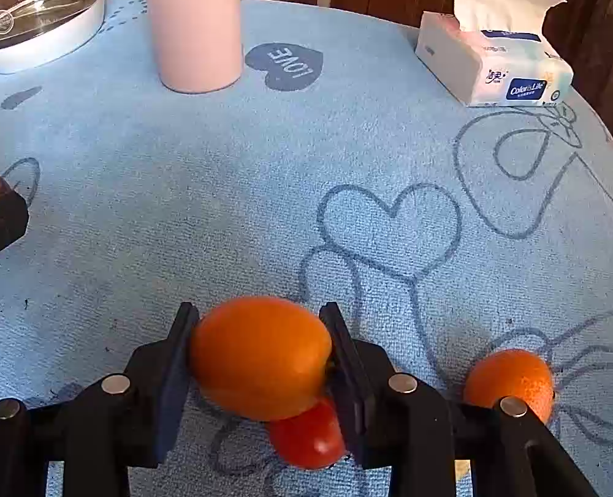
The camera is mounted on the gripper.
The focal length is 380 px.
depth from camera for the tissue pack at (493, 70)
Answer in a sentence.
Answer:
The tissue pack at (493, 70) sits about 9.3 inches away.
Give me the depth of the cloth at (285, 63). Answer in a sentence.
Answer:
I'd estimate 10.5 inches.
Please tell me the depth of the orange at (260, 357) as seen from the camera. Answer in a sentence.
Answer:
The depth is 3.6 inches.
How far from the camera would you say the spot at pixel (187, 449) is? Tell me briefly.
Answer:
Roughly 4.5 inches from the viewpoint.
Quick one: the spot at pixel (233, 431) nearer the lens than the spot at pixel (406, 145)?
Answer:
Yes.
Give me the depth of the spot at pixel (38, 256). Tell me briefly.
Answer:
About 5.8 inches.
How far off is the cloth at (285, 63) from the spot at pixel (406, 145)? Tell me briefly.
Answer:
approx 4.8 inches
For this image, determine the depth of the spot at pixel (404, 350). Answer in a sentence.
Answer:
I'd estimate 5.7 inches.
